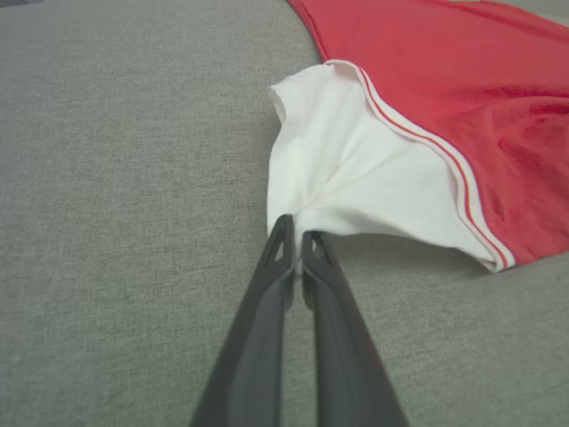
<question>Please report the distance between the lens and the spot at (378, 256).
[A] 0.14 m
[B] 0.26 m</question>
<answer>A</answer>
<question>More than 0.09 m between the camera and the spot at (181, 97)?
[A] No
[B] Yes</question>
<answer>B</answer>
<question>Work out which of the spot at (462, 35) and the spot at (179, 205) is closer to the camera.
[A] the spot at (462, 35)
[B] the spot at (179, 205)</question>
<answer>B</answer>
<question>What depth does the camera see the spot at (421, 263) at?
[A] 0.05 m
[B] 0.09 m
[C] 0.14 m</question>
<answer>C</answer>
